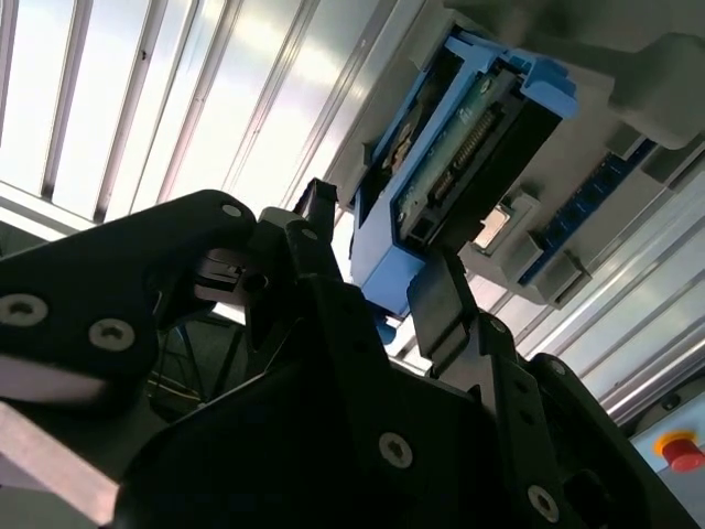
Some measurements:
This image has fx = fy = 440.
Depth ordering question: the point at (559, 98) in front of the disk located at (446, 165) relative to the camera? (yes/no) yes
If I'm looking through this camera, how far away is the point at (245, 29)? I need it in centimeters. 26.7
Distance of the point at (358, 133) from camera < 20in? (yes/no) yes
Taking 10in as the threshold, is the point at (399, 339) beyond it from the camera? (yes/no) yes
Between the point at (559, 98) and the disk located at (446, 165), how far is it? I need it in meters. 0.040
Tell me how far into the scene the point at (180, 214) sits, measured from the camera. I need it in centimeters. 9.4
